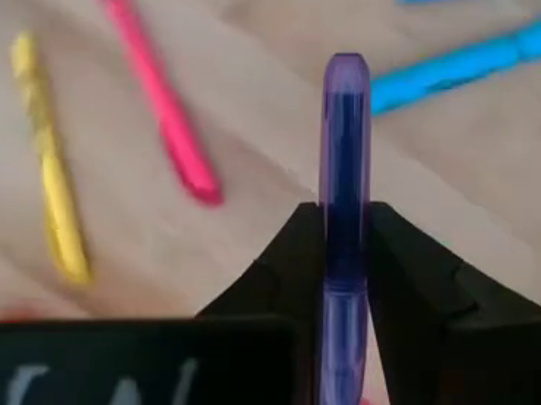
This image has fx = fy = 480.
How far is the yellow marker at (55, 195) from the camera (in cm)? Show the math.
Real size ≈ 13.7 cm
Opposite edges: (19, 36), (75, 283)
Apparent size = √((75 - 19)² + (283 - 36)²) = 253 px
Depth = focal length × real size / apparent size = 480 × 13.7 / 253 = 26.0 cm
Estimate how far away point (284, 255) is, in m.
0.078
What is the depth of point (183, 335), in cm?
3.5
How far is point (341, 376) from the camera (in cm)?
10.6
